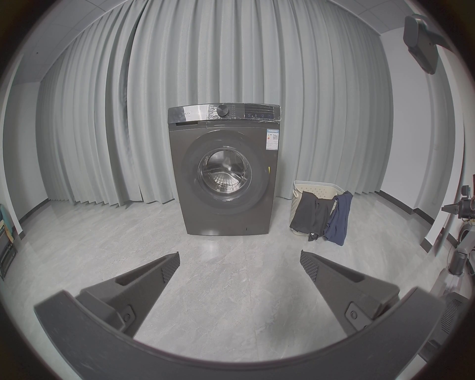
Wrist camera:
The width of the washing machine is 23 in.
